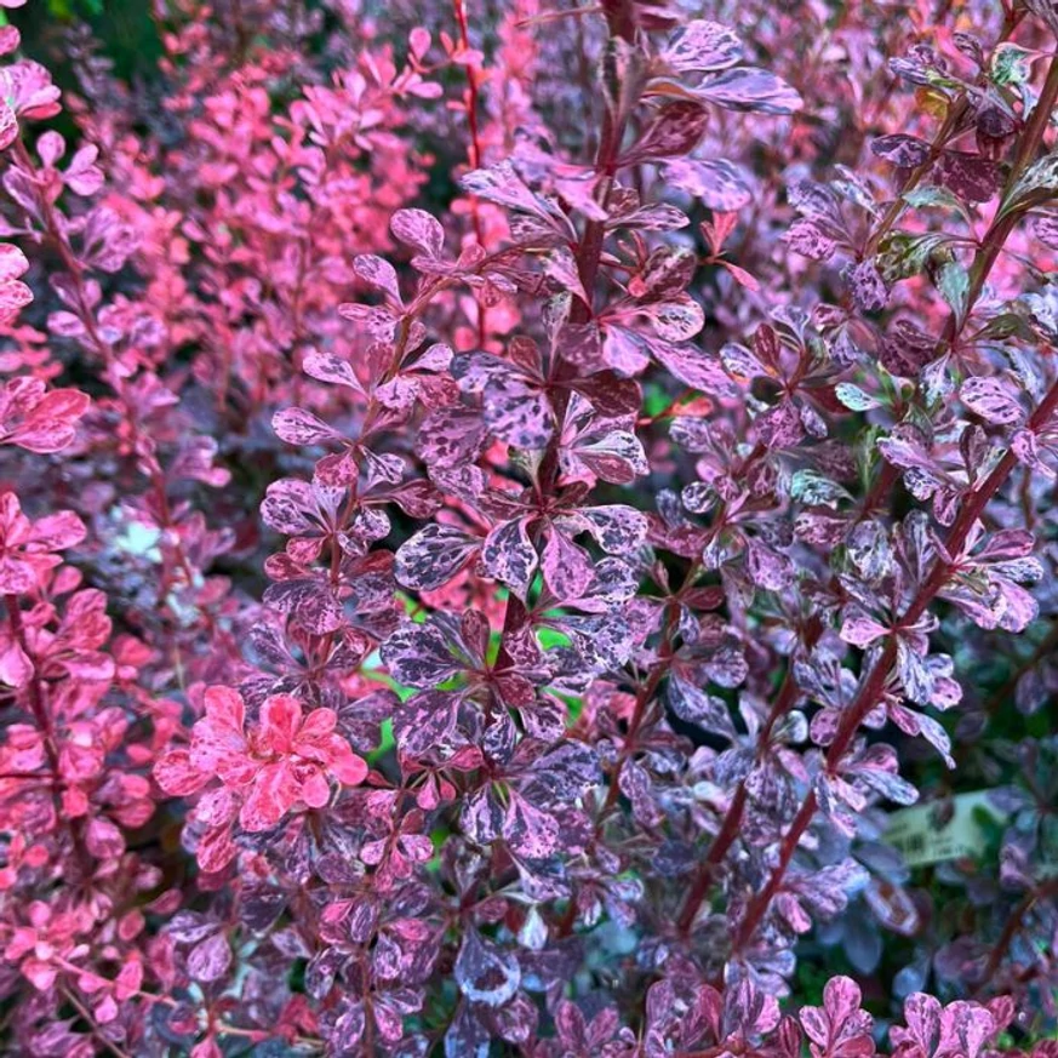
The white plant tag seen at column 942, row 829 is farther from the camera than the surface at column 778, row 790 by 152 millimeters.
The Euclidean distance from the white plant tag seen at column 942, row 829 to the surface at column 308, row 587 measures 324 millimeters.
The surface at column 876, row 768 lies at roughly 485 millimeters from the camera.
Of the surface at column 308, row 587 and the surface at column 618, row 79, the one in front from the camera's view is the surface at column 618, row 79.
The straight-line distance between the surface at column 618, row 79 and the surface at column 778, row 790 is 229 millimeters.
